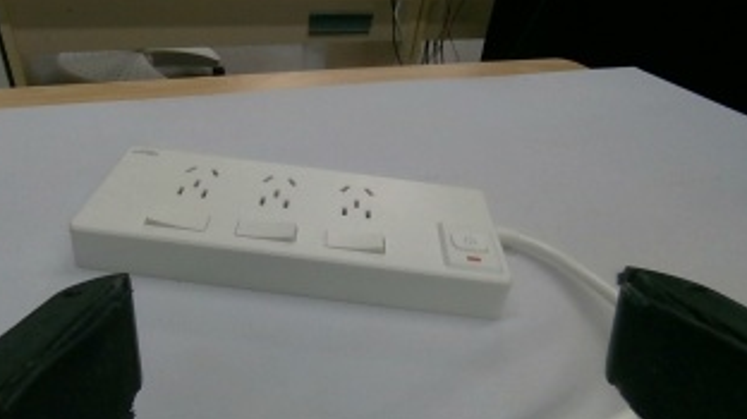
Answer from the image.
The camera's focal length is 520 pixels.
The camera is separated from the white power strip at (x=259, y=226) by 25.9 cm.
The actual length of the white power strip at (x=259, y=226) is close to 21.0 cm.
